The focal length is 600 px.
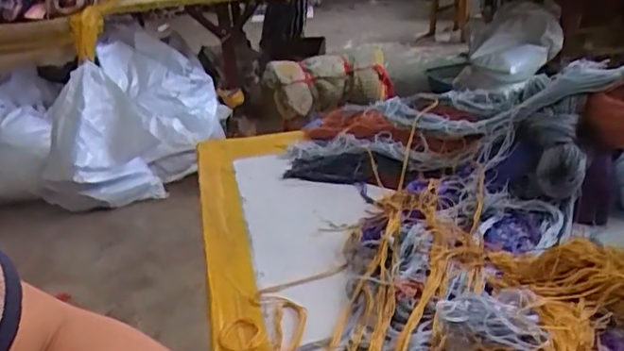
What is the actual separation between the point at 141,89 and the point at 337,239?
1950 millimetres

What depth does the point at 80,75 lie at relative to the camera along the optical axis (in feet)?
6.82

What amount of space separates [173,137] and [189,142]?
0.06 meters

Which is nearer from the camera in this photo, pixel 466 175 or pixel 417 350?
pixel 417 350

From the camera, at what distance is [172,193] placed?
7.425 ft

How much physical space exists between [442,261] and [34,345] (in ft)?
1.17

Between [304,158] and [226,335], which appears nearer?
[226,335]

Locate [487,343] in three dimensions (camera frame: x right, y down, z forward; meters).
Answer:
(0.118, 0.113, 0.403)

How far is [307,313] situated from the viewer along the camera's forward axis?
20.83 inches

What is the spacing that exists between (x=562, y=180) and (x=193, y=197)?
5.394 ft

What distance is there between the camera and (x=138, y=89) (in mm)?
2397

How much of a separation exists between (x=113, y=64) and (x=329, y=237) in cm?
202.3

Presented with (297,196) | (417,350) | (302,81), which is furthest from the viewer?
(302,81)

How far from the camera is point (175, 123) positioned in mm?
2307

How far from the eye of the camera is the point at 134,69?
7.875 feet

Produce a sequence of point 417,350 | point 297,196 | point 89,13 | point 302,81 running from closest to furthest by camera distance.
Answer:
1. point 417,350
2. point 297,196
3. point 302,81
4. point 89,13

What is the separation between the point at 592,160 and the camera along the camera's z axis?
0.63m

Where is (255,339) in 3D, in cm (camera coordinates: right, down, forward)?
(-4.7, 13.7, 50.2)

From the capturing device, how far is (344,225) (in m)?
0.66

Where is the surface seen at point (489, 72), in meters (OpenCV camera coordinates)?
(0.720, -0.421, 2.438)

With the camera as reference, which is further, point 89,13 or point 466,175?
point 89,13

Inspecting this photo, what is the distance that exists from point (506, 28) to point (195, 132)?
1.34 meters

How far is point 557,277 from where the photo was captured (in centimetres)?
49.4
